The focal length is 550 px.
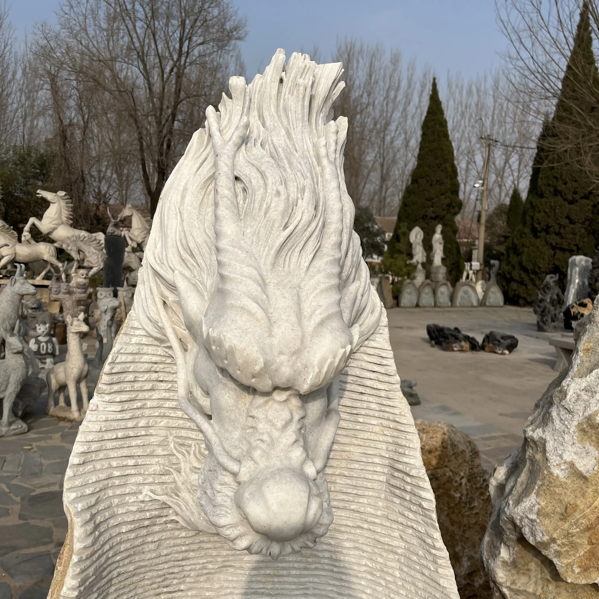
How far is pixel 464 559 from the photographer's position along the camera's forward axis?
2.36 m

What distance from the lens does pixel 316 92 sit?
1.38 meters

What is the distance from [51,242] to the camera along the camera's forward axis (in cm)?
1423

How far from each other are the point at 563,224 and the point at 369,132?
29.0 feet

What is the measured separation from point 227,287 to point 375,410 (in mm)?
679

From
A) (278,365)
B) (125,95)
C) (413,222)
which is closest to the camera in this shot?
(278,365)

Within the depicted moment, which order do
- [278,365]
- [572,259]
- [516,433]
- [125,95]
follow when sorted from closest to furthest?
[278,365] < [516,433] < [572,259] < [125,95]

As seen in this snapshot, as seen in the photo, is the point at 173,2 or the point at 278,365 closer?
the point at 278,365

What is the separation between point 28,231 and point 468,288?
10.9 metres

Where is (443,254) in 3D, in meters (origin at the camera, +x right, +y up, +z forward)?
(4.33, 1.36, 16.48)

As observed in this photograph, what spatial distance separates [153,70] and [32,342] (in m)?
8.62

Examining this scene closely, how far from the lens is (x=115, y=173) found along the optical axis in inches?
615

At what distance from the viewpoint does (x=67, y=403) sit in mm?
5645

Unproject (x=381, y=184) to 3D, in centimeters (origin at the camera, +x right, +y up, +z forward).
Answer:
(380, 534, 2548)

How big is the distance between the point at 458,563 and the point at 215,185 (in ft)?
6.63

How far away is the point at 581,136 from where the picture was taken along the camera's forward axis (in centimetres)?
607

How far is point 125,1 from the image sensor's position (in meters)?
12.3

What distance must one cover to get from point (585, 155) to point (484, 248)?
47.2 feet

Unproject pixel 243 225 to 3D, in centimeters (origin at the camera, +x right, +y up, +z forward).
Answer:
(-11, 15, 111)

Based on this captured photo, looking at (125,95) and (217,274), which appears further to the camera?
(125,95)

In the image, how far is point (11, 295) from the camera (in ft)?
15.9

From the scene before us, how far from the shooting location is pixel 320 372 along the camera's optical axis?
3.13 feet

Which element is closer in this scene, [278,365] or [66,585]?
[278,365]
